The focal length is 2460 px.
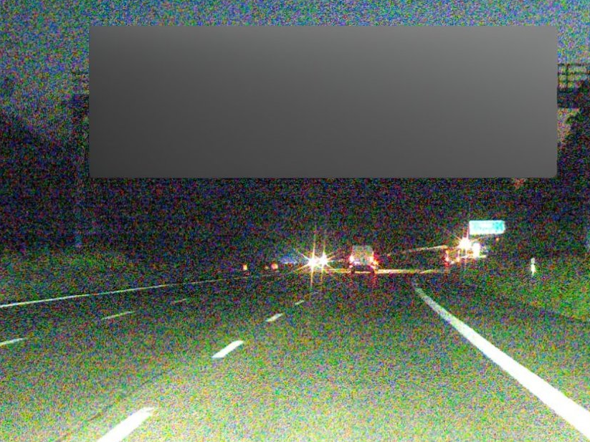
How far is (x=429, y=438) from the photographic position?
19.5m

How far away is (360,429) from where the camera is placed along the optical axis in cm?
2048

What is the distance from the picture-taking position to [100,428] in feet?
66.7

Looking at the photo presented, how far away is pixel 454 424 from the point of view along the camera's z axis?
21048mm

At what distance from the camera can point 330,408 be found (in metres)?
23.1

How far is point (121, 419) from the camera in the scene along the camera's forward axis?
21.4 m

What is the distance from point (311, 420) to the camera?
70.8 ft

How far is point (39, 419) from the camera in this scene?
21318mm

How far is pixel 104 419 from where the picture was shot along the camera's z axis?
21.4 metres
